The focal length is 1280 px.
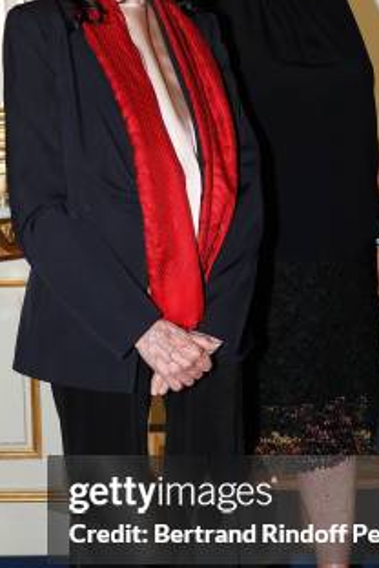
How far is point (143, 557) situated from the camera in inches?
79.0

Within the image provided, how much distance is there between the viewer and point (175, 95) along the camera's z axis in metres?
2.02

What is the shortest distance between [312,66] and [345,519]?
0.95 meters

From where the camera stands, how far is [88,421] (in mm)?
1993

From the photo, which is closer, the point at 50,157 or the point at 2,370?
the point at 50,157

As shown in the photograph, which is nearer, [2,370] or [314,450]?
[314,450]

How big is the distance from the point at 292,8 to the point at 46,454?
1.46 m

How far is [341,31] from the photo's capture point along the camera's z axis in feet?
8.57

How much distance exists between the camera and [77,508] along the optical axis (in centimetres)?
199

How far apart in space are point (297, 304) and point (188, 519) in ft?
2.00

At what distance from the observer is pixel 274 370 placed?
2590 mm

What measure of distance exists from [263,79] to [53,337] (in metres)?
0.79

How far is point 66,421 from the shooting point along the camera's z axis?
203 centimetres

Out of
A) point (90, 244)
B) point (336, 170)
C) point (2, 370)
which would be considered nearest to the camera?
point (90, 244)

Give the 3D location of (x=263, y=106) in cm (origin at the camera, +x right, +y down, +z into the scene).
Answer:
(14, -35, 252)

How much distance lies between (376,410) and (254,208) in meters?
0.73

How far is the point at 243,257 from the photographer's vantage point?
81.4 inches

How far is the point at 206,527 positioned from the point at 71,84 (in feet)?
2.51

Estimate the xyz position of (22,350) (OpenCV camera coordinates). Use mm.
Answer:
(-267, 106, 2033)

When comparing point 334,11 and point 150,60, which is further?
point 334,11

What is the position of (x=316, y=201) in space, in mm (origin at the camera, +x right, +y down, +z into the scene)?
(249, -163, 2537)

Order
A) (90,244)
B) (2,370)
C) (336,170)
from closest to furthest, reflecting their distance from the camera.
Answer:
(90,244), (336,170), (2,370)

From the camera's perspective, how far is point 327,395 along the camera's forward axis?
2.60 meters
